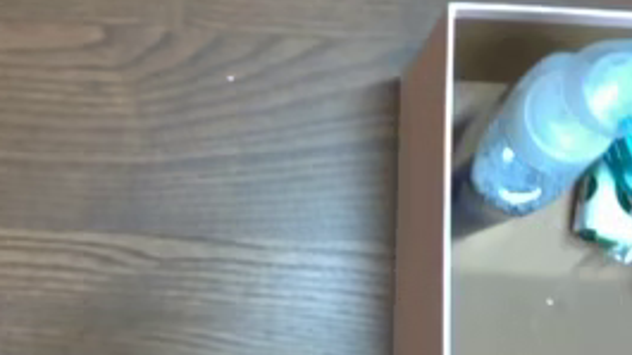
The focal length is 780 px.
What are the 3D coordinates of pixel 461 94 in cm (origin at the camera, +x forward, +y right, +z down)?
(46.5, 8.4, -4.8)

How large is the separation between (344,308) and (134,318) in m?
0.116

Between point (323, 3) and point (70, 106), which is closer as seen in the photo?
point (70, 106)

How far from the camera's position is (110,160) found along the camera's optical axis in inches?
17.10

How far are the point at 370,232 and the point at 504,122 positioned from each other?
0.401ft

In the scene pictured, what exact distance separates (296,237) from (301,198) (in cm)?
2.2

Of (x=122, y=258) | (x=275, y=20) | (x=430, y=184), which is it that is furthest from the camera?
(x=275, y=20)

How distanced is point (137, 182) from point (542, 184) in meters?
0.218

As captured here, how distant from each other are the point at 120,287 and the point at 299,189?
0.375 feet

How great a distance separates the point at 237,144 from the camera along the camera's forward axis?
0.444 m

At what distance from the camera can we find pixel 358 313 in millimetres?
432

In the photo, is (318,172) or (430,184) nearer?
(430,184)

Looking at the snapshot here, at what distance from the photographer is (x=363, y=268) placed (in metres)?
0.438

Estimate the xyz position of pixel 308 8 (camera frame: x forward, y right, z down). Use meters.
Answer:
(0.466, -0.005, -0.100)

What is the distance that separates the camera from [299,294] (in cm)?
43.1

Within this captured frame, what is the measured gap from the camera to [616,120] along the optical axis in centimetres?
29.7

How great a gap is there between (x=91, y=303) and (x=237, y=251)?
8.6 cm

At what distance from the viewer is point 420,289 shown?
37.8cm

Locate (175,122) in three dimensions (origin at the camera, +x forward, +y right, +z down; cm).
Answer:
(44.3, -8.2, -3.1)

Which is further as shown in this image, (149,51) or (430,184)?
(149,51)

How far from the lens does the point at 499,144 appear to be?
0.345 metres

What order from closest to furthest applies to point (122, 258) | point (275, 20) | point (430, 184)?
point (430, 184) → point (122, 258) → point (275, 20)

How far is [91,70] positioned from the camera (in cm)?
44.4
